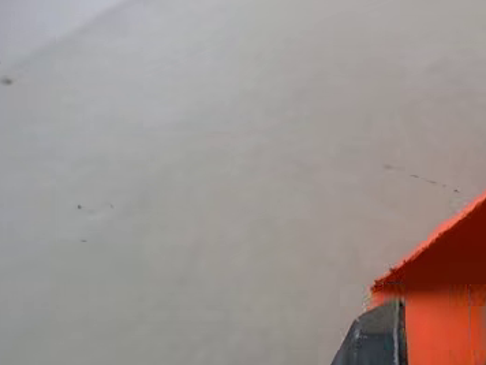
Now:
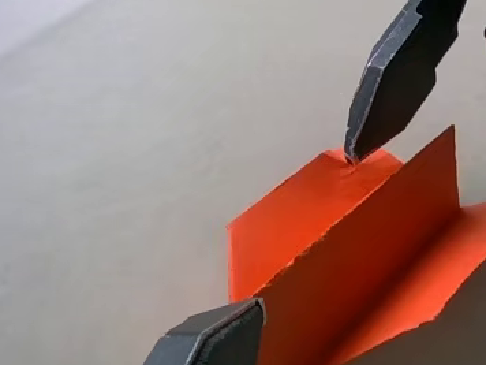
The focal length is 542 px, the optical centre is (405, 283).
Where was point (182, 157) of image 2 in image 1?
[270, 104]
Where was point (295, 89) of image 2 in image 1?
[375, 49]
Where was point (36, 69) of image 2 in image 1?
[135, 22]
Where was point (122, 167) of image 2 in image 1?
[215, 110]
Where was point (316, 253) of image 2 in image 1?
moved
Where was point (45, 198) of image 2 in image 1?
[146, 133]
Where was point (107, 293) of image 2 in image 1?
[204, 218]
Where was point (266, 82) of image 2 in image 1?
[347, 42]
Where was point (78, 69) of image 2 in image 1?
[172, 24]
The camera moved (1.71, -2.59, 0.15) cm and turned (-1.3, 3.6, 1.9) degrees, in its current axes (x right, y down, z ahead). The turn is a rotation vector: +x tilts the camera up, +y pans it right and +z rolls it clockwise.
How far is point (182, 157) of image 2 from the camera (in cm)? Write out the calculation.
Same point in image 1: (270, 104)
Lens distortion: small
Without the rotation = (270, 104) rotated by (1.3, -3.6, -1.9) degrees = (226, 92)
Parallax in y = 92 - 157 = -65 px
Pixels from centre = 92 - 283 = -191 px
Depth = (focal length · move down - pixels from centre · move ahead) / parallax = (542 · (-2.59) - (-191) · 0.15) / (-65) = (-1403.78 - (-28.65)) / (-65) = -1375.13 / (-65) = 21.2 cm
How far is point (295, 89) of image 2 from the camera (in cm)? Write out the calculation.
Same point in image 1: (375, 49)
Lens distortion: small
Without the rotation = (375, 49) rotated by (1.3, -3.6, -1.9) degrees = (332, 35)
Parallax in y = 35 - 89 = -54 px
Pixels from centre = 35 - 283 = -248 px
Depth = (focal length · move down - pixels from centre · move ahead) / parallax = (542 · (-2.59) - (-248) · 0.15) / (-54) = (-1403.78 - (-37.2)) / (-54) = -1366.58 / (-54) = 25.3 cm
